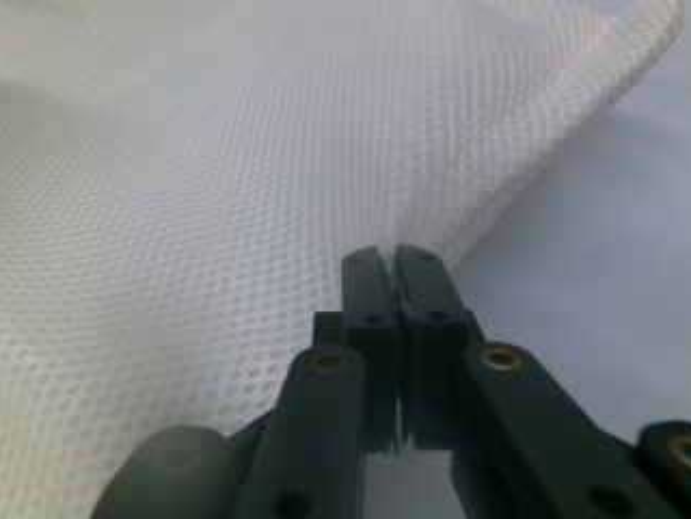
> Camera-wise, the spot at x=225, y=63 or the spot at x=154, y=260, which is closer? Use a full sentence.
Of the spot at x=225, y=63 and the spot at x=154, y=260, nearest the camera position is the spot at x=154, y=260.
> Camera-wise, the spot at x=536, y=342 or the spot at x=465, y=113, which is closer? Use a full sentence.
Of the spot at x=536, y=342 and the spot at x=465, y=113, nearest the camera position is the spot at x=536, y=342.
> Camera-wise, the spot at x=556, y=316 or the spot at x=87, y=351, which is closer? Use a full sentence.
Of the spot at x=556, y=316 and the spot at x=87, y=351, nearest the camera position is the spot at x=87, y=351.
> what is distance between the spot at x=465, y=113 and the spot at x=154, y=260
Use cm. Use a full sentence.
Measured point to point, the spot at x=465, y=113 and the spot at x=154, y=260 are 11.1 cm apart.
> Between the spot at x=87, y=351 and the spot at x=160, y=208, what's the distance (cm)? Use a full sentence.
A string stretched from the spot at x=87, y=351 to the spot at x=160, y=208 would measure 6.4 cm.
> If I drew a straight line from the spot at x=556, y=316 to the spot at x=225, y=63, how long would it be (cm)? Use a full sentence.
In the real scene, the spot at x=556, y=316 and the spot at x=225, y=63 are separated by 16.7 cm, point to point.
> Find the depth of the spot at x=160, y=208. Use cm. Use a full sentence.
The distance between the lens and the spot at x=160, y=208 is 15.8 cm.
